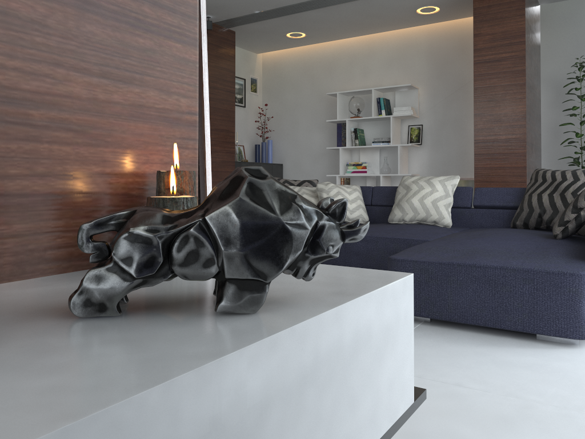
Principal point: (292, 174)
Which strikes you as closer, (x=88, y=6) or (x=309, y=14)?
(x=88, y=6)

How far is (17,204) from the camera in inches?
26.8

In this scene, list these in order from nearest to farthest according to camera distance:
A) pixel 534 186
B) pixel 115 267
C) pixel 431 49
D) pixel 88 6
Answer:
1. pixel 115 267
2. pixel 88 6
3. pixel 534 186
4. pixel 431 49

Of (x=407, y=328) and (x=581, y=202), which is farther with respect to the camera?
(x=581, y=202)

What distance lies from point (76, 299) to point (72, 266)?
0.94 feet

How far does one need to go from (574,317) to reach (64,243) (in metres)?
1.91

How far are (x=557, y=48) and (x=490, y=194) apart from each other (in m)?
2.49

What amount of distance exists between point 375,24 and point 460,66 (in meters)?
1.12

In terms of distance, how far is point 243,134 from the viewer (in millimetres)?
7189

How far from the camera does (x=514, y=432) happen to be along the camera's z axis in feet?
4.22

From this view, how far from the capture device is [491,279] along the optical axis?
2.10 meters

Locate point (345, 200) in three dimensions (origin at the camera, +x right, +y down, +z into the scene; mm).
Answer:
(56, 28, 537)

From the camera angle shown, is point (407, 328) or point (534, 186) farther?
point (534, 186)

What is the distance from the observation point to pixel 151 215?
0.50 metres

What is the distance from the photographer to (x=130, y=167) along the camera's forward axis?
84 cm

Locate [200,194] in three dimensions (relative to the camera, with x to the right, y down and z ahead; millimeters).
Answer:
(-186, 41, 1018)

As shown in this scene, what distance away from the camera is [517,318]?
6.70 ft

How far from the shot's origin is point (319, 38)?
667 cm

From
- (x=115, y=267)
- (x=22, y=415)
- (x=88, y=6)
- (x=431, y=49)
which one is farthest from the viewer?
(x=431, y=49)

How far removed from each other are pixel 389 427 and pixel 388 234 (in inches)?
107

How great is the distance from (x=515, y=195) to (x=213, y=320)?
3659mm

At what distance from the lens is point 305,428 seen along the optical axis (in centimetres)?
48

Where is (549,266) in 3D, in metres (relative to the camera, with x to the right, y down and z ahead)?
(1.04, 0.37, 2.03)
